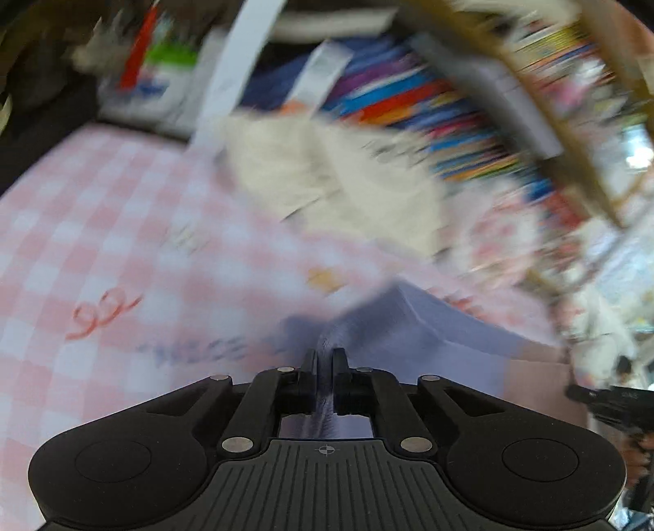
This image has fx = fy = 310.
Operator: From the camera, how far is the bookshelf @ (409, 94)? I need it in m. Tell me briefly.
Robot: Measured from the camera, the bookshelf @ (409, 94) is 0.40 metres away.
Operator: Looking at this photo, is the pink checked tablecloth @ (102, 229) or the cream cloth bag @ (335, 180) farther from where the picture was taken? Answer in a sentence.
Robot: Comparing how far the pink checked tablecloth @ (102, 229) and the cream cloth bag @ (335, 180) are from the camera, the farther is the cream cloth bag.
Operator: What's the camera depth reading for the surface at (175, 279)? I need it in m. Answer in a sentence.
Robot: Measured from the camera, the surface at (175, 279) is 0.22 metres away.
